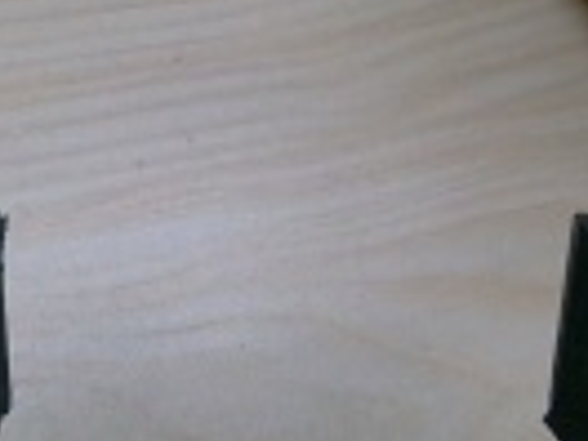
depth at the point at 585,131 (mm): 206
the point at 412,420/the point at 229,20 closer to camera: point at 412,420
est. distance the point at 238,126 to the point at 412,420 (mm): 64
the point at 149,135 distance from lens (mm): 181
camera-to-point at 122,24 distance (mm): 194
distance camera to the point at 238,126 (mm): 187
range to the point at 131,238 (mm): 168
